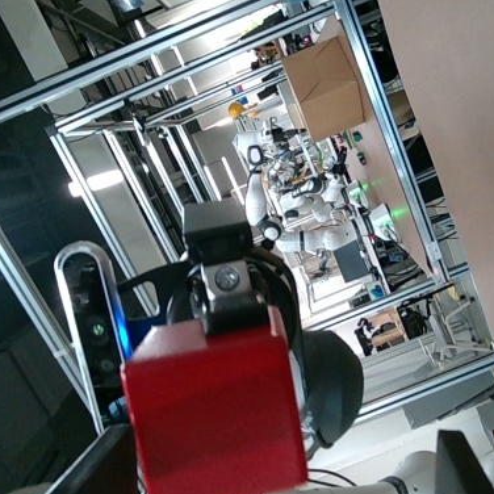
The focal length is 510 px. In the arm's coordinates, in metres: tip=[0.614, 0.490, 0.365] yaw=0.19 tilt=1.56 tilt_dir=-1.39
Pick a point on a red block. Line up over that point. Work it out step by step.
Red block: at (216, 414)
Spot straight below the gripper: right of the picture
Gap right in the picture ≈ -0.022 m
Gap up in the picture ≈ 0.018 m
Picture right, in the arm's axes = (cos(yaw), sin(yaw)) = (cos(0.19), sin(0.19)) = (0.982, 0.189)
Picture up, in the arm's axes = (-sin(yaw), cos(yaw)) = (-0.189, 0.982)
Move = gap right × picture right + gap up × picture up = -0.022 × (0.982, 0.189) + 0.018 × (-0.189, 0.982) = (-0.025, 0.014) m
New position = tip + move = (0.614, 0.490) + (-0.025, 0.014) = (0.589, 0.504) m
Distance to move = √((-0.025)² + 0.014²) = 0.029 m
Already lined up (within 0.02 m)? 0.029 ≥ 0.02, so no
